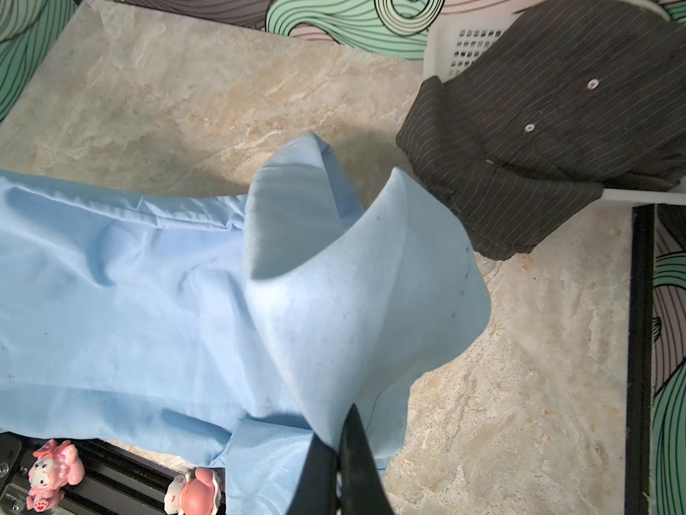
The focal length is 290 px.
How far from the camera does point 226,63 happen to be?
1.820 ft

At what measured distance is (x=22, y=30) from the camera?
1.871 ft

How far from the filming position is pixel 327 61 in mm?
548

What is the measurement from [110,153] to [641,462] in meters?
0.909

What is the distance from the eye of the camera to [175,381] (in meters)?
0.322

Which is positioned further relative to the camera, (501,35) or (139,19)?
(139,19)

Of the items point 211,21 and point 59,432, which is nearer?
point 59,432

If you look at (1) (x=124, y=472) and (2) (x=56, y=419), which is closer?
(2) (x=56, y=419)

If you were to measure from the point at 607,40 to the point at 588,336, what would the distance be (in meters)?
0.379

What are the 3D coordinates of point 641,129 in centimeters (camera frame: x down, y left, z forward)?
(-15.9, -39.4, 38.9)

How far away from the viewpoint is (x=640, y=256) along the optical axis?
439 mm

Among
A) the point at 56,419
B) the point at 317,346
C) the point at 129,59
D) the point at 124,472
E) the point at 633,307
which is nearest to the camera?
the point at 317,346

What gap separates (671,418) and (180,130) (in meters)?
0.842

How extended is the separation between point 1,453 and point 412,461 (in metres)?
0.546

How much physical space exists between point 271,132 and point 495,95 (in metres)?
0.372

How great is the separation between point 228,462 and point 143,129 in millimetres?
539

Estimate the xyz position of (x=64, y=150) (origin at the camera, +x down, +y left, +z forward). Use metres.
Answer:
(-0.184, 0.512, 0.515)

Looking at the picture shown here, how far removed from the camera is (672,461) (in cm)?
37.3

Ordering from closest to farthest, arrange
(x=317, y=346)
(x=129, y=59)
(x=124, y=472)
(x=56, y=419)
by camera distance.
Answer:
(x=317, y=346) → (x=56, y=419) → (x=124, y=472) → (x=129, y=59)

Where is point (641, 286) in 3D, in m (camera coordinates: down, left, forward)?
(0.039, -0.433, 0.430)

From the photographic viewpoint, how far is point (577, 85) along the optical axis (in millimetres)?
426

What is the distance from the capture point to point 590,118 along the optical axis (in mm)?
419

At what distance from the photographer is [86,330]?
329 millimetres
